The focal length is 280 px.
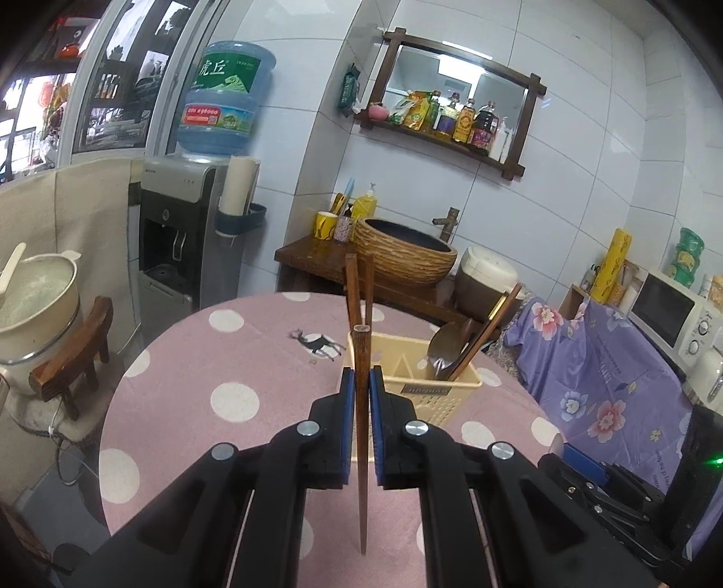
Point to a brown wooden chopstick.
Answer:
[361,434]

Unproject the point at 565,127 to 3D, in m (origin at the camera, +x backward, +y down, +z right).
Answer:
(-0.846, -0.841, 0.969)

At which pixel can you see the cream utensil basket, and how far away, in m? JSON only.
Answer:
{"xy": [433, 394], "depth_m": 0.261}

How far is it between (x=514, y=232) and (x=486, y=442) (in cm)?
105.8

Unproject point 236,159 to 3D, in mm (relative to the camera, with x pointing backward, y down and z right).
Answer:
(-630, -397, -347)

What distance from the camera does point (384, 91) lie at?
97.7 cm

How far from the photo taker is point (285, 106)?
0.743 m

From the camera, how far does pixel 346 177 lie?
119.0 cm

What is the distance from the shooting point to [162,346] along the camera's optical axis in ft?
1.196

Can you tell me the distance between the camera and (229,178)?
656 mm

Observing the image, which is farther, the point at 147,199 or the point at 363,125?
the point at 363,125

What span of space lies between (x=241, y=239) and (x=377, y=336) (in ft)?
2.720

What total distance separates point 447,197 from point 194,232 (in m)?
1.019

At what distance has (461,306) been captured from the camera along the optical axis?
2.808 feet

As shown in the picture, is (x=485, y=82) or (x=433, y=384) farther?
(x=485, y=82)

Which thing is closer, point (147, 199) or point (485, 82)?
point (147, 199)

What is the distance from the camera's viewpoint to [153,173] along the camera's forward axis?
24.05 inches

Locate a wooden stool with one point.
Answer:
(75, 351)

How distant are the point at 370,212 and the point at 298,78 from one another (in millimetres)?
660

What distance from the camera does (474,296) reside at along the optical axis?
2.628 ft
